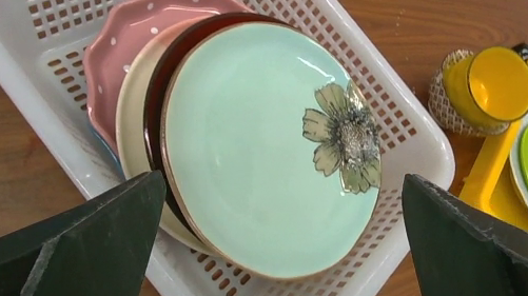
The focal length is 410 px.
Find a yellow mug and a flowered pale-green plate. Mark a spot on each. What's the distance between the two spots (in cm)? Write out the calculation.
Yellow mug: pixel (490, 85), depth ≈ 50.3 cm
Flowered pale-green plate: pixel (270, 142), depth ≈ 32.7 cm
Gap across the image ≈ 26.3 cm
Depth gap = 50.3 - 32.7 = 17.6 cm
Total distance = sqrt(gap across the image^2 + depth gap^2) = sqrt(26.3^2 + 17.6^2) = 31.6 cm
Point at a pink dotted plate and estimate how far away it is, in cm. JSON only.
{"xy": [141, 17], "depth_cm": 35.4}
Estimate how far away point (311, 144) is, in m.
0.35
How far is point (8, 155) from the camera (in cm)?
31.2
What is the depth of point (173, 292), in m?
0.23
